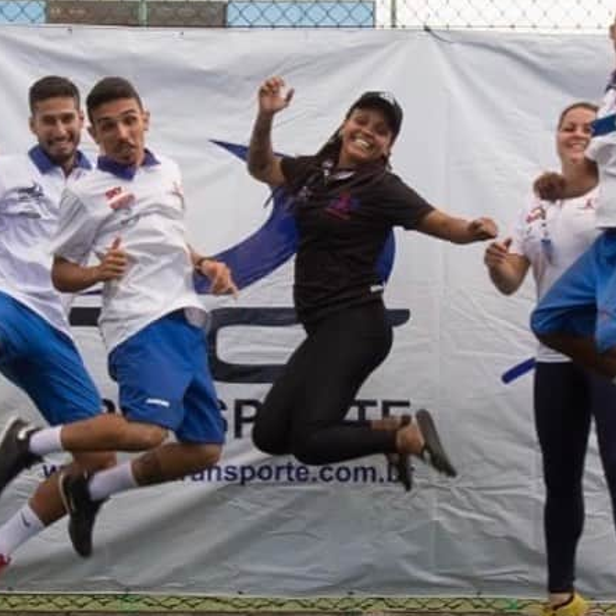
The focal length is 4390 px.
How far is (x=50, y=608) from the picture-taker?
18.9m

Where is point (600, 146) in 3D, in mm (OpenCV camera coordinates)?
(1128, -623, 16986)

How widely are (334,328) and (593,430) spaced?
5.60 ft

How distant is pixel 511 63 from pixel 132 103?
214cm

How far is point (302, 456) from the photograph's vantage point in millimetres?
17146

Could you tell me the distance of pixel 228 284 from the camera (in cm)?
1687

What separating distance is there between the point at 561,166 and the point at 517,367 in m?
0.88

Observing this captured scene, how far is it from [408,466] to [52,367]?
150 cm

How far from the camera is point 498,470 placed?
18.6 metres

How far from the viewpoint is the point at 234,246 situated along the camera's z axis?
18.7m

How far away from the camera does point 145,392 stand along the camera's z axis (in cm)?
1670

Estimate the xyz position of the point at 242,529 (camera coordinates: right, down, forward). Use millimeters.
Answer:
(-276, 932, 18519)

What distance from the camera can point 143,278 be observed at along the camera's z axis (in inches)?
671

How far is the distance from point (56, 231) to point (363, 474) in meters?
1.87

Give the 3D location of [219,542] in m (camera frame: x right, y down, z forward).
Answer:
(-0.37, 0.99, 18.49)

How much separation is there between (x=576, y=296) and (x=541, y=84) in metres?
2.11

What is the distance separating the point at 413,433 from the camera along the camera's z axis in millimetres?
16839

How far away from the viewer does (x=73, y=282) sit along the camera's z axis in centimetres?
1685
